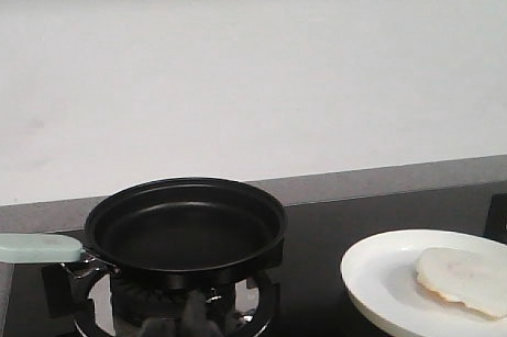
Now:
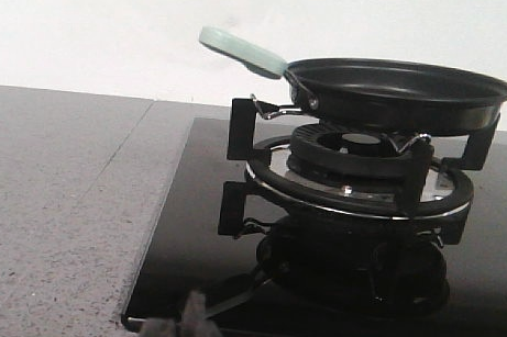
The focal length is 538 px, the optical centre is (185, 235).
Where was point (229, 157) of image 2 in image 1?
[53, 317]
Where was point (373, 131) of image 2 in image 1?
[176, 290]
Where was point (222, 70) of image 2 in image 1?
[39, 169]
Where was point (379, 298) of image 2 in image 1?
out of view
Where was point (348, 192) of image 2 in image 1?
out of view
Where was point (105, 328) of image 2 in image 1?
out of view
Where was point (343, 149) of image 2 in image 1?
[157, 293]
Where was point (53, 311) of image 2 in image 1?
out of view
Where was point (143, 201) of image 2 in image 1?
out of view
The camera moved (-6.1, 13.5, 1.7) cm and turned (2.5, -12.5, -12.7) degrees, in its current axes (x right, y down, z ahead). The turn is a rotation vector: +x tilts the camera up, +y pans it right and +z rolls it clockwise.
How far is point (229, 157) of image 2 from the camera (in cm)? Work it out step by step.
Match in image 1: (53, 317)
Lens distortion: small
With the camera's turn undone = (53, 317) rotated by (-2.5, 12.5, 12.7) degrees = (155, 321)
Parallax in y = 321 - 157 = 164 px
Pixels from centre = 321 - 235 = 86 px
Depth = (focal length * move down - pixels from centre * move ahead) / parallax = (538 * 13.5 - 86 * 1.7) / 164 = (7263 - 146.2) / 164 = 7116.8 / 164 = 43.4 cm
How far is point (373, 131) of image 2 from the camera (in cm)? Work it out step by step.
Match in image 1: (176, 290)
Lens distortion: small
With the camera's turn undone = (176, 290) rotated by (-2.5, 12.5, 12.7) degrees = (279, 325)
Parallax in y = 325 - 131 = 194 px
Pixels from centre = 325 - 235 = 90 px
Depth = (focal length * move down - pixels from centre * move ahead) / parallax = (538 * 13.5 - 90 * 1.7) / 194 = (7263 - 153) / 194 = 7110 / 194 = 36.6 cm
